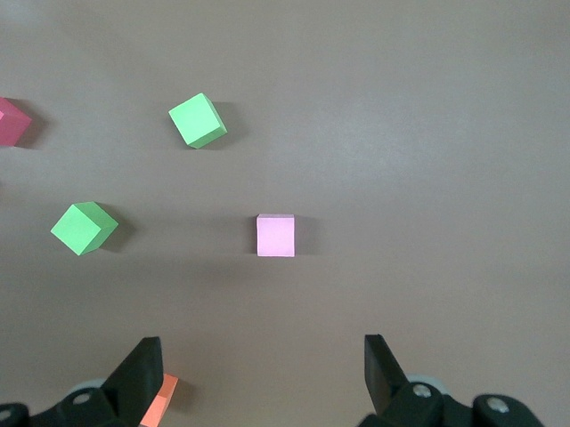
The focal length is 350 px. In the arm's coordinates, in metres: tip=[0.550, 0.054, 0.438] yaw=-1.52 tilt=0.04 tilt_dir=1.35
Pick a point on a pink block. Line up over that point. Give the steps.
Pink block: at (276, 229)
Where the gripper would land: (288, 227)
Error right in the picture ≈ -0.018 m
Error up in the picture ≈ -0.002 m
Picture right, in the arm's axes = (cos(yaw), sin(yaw)) = (cos(-1.52), sin(-1.52)) = (0.051, -0.999)
Picture up, in the arm's axes = (-sin(yaw), cos(yaw)) = (0.999, 0.051)
Move = error right * picture right + error up * picture up = -0.018 * (0.051, -0.999) + (-0.002) * (0.999, 0.051) = (-0.003, 0.018) m
Target = tip + move = (0.550, 0.054) + (-0.003, 0.018) = (0.547, 0.072) m
Distance to move = sqrt((-0.003)^2 + 0.018^2) = 0.018 m
Lined up to begin with (within 0.02 m)? 0.018 < 0.02, so yes
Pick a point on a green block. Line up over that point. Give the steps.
Green block: at (197, 119)
Where the gripper would land: (288, 227)
Error right in the picture ≈ -0.138 m
Error up in the picture ≈ 0.170 m
Picture right, in the arm's axes = (cos(yaw), sin(yaw)) = (cos(-1.52), sin(-1.52)) = (0.051, -0.999)
Picture up, in the arm's axes = (-sin(yaw), cos(yaw)) = (0.999, 0.051)
Move = error right * picture right + error up * picture up = -0.138 * (0.051, -0.999) + 0.170 * (0.999, 0.051) = (0.163, 0.147) m
Target = tip + move = (0.550, 0.054) + (0.163, 0.147) = (0.713, 0.201) m
Distance to move = sqrt(0.163^2 + 0.147^2) = 0.219 m
Lined up to begin with (within 0.02 m)? 0.219 >= 0.02, so no
